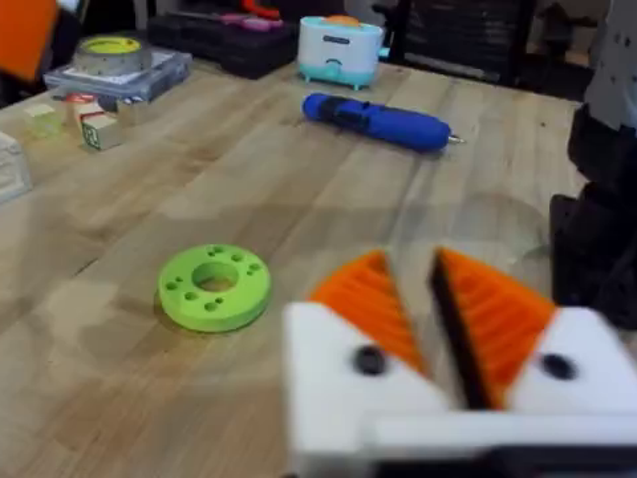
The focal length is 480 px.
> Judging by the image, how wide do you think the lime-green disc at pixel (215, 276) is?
8.7 cm
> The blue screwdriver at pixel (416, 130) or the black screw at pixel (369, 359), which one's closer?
The black screw
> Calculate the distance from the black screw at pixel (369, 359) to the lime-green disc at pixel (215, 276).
30.9 cm
